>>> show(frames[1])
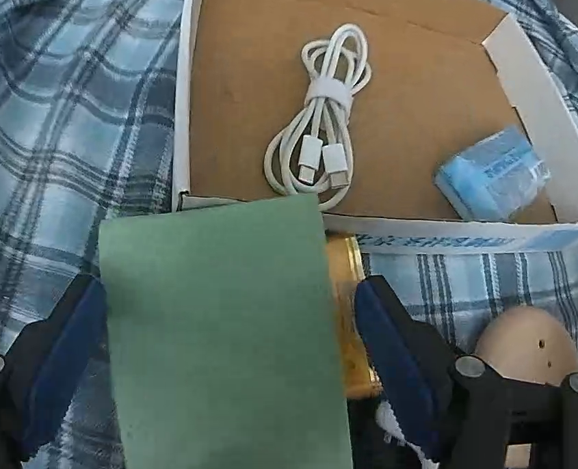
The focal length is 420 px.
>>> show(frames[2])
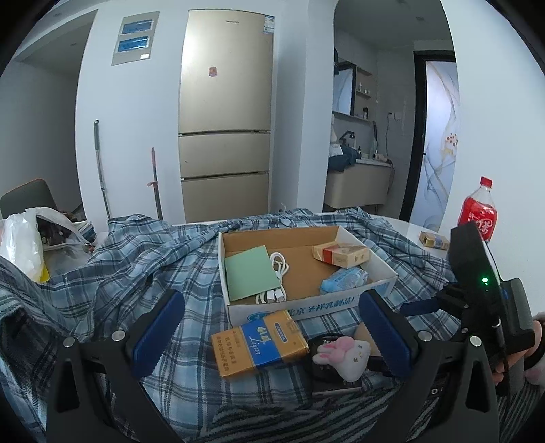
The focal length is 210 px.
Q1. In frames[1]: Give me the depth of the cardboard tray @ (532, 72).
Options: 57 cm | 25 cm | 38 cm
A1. 25 cm

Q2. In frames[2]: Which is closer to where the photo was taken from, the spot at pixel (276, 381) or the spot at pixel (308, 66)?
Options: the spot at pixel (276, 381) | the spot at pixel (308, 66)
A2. the spot at pixel (276, 381)

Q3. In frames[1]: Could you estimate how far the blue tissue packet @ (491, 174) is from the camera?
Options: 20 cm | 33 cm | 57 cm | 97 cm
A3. 20 cm

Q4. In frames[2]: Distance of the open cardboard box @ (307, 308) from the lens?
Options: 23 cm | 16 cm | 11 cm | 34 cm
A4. 23 cm

